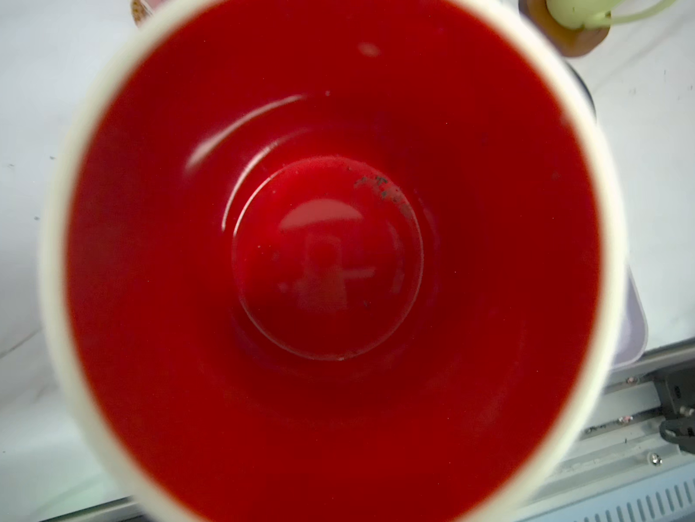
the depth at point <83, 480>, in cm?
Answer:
approximately 20.6 cm
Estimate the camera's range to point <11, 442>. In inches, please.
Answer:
approximately 7.9 in
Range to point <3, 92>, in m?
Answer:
approximately 0.231 m
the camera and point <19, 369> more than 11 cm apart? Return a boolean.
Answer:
true
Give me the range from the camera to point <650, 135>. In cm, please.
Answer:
approximately 35.6 cm
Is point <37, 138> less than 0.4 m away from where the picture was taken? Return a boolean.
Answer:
true
